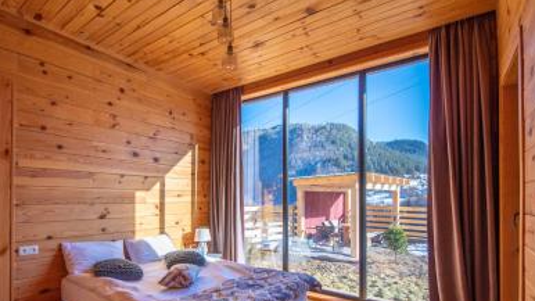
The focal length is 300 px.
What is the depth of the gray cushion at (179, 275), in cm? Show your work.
Endpoints: (160, 278), (197, 278)
Physical span ≈ 30.5 cm
Apparent span = 197 - 160 = 37 px
Distance = focal length × physical span / apparent span = 300 × 30.5 / 37 = 247.3 cm
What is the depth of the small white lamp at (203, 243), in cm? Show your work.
Endpoints: (204, 226), (204, 257)
Physical span ≈ 39.4 cm
Apparent span = 257 - 226 = 31 px
Distance = focal length × physical span / apparent span = 300 × 39.4 / 31 = 381.3 cm
